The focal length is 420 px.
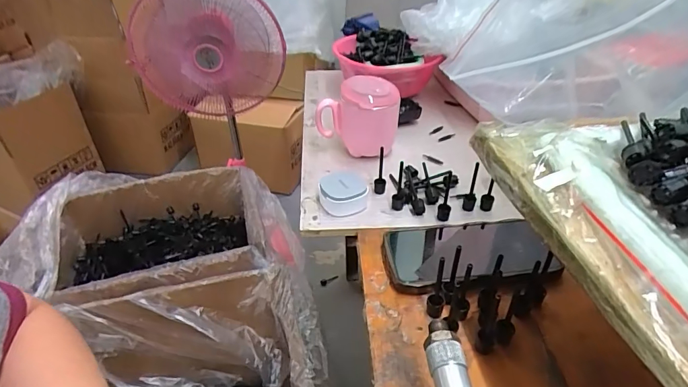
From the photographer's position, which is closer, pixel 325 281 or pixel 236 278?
pixel 236 278

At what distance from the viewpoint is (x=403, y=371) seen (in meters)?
0.332

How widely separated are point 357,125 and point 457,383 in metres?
0.411

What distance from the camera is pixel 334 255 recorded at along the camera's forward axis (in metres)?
1.455

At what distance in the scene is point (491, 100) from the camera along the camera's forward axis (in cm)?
47.6

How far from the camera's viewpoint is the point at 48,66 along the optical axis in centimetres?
151.2

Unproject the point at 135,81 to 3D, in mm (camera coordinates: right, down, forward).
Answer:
(-792, -424, 1601)

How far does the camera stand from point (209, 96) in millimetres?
1025

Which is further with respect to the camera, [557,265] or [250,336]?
[250,336]

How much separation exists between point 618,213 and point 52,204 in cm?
95.8

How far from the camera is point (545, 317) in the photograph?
1.206 feet

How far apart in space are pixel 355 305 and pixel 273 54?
75.6 cm

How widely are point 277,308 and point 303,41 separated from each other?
1.160 meters

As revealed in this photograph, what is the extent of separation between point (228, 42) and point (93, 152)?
105.1 cm

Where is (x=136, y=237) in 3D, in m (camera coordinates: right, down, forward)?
(-0.496, 0.105, 1.005)

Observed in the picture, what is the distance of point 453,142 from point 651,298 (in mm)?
442

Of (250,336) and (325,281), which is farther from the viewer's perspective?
(325,281)

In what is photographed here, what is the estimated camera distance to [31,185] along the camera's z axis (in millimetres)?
1540

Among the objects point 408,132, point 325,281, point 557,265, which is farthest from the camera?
point 325,281

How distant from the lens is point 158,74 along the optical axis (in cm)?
98.0

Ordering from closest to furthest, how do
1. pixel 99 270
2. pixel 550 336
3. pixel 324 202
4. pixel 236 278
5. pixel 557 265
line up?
pixel 550 336 → pixel 557 265 → pixel 324 202 → pixel 236 278 → pixel 99 270

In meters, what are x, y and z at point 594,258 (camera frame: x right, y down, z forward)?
(0.138, 0.036, 0.232)

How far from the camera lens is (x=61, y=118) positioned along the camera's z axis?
5.181 feet
